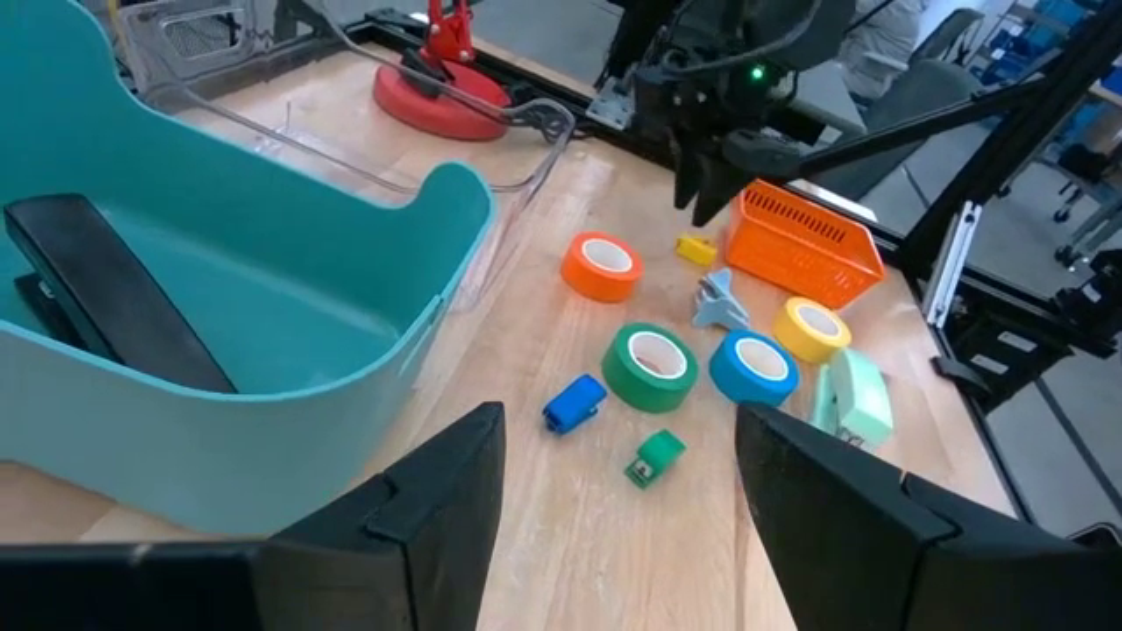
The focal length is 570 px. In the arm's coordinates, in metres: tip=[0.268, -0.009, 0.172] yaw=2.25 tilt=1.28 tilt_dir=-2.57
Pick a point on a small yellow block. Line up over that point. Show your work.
Small yellow block: at (695, 248)
Where the gripper would land: below the picture
Error right in the picture: about 0.167 m
Error up in the picture: about 0.392 m
Picture right, in the arm's axes = (cos(yaw), sin(yaw)) = (cos(2.25), sin(2.25)) = (-0.628, 0.778)
Picture up, in the arm's axes = (-sin(yaw), cos(yaw)) = (-0.778, -0.628)
Move = error right * picture right + error up * picture up = 0.167 * (-0.628, 0.778) + 0.392 * (-0.778, -0.628) = (-0.410, -0.116) m
New position = tip + move = (0.268, -0.009) + (-0.410, -0.116) = (-0.142, -0.125) m
Length of the move = sqrt((-0.410)^2 + (-0.116)^2) = 0.426 m
Lined up before moving (within 0.02 m)? 0.426 >= 0.02, so no
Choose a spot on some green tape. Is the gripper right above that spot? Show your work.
Green tape: at (649, 365)
Where the gripper would land: below the picture
Error right in the picture: about 0.098 m
Error up in the picture: about 0.205 m
Picture right, in the arm's axes = (cos(yaw), sin(yaw)) = (cos(2.25), sin(2.25)) = (-0.628, 0.778)
Picture up, in the arm's axes = (-sin(yaw), cos(yaw)) = (-0.778, -0.628)
Move = error right * picture right + error up * picture up = 0.098 * (-0.628, 0.778) + 0.205 * (-0.778, -0.628) = (-0.221, -0.052) m
New position = tip + move = (0.268, -0.009) + (-0.221, -0.052) = (0.047, -0.061) m
Length of the move = sqrt((-0.221)^2 + (-0.052)^2) = 0.227 m
Lined up (within 0.02 m)? 0.227 >= 0.02, so no
